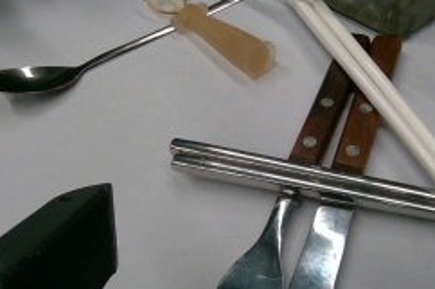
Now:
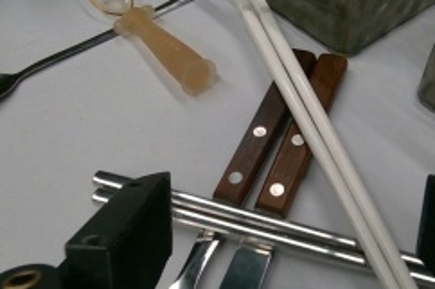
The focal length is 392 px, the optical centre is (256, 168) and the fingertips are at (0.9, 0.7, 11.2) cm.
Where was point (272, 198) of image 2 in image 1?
[348, 158]
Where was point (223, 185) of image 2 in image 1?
[298, 148]
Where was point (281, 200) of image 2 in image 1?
[358, 159]
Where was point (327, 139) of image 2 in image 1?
[394, 106]
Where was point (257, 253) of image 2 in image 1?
[339, 210]
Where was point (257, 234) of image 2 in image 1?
[338, 190]
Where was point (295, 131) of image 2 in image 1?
[362, 101]
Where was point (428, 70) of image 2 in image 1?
out of view
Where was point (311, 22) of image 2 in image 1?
[360, 12]
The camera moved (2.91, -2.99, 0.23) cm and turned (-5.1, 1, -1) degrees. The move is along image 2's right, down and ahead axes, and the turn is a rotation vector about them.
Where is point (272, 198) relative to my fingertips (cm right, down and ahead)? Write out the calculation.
Same point in image 1: (348, 158)
Lens distortion: small
Corrected for the turn = (348, 158) rotated by (5.1, -1, 1) degrees = (342, 125)
Parallax in y = 125 - 198 = -73 px
Pixels from centre = 125 - 168 = -43 px
Depth = (focal length * move down - pixels from centre * move ahead) / parallax = (392 * (-2.99) - (-43) * 0.23) / (-73) = (-1172.08 - (-9.89)) / (-73) = -1162.19 / (-73) = 15.9 cm
Right of the camera = (x - centre x) * depth / focal length = (272 - 256) * 15.9 / 392 = 0.6 cm
Down from the camera = (y - centre y) * depth / focal length = (198 - 168) * 15.9 / 392 = 1.2 cm
Offset = (right, down, depth) - fingertips = (0.6, 1.2, 15.9) - (0.9, 0.7, 11.2) = (-0.3, 0.5, 4.7) cm
Between the fingers? no
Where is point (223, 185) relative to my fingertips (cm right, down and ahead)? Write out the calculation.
Same point in image 1: (298, 148)
Lens distortion: small
Corrected for the turn = (298, 148) rotated by (5.1, -1, 1) degrees = (292, 114)
Parallax in y = 114 - 185 = -71 px
Pixels from centre = 114 - 168 = -54 px
Depth = (focal length * move down - pixels from centre * move ahead) / parallax = (392 * (-2.99) - (-54) * 0.23) / (-71) = (-1172.08 - (-12.42)) / (-71) = -1159.66 / (-71) = 16.3 cm
Right of the camera = (x - centre x) * depth / focal length = (223 - 256) * 16.3 / 392 = -1.4 cm
Down from the camera = (y - centre y) * depth / focal length = (185 - 168) * 16.3 / 392 = 0.7 cm
Offset = (right, down, depth) - fingertips = (-1.4, 0.7, 16.3) - (0.9, 0.7, 11.2) = (-2.3, 0.0, 5.1) cm
Between the fingers? no
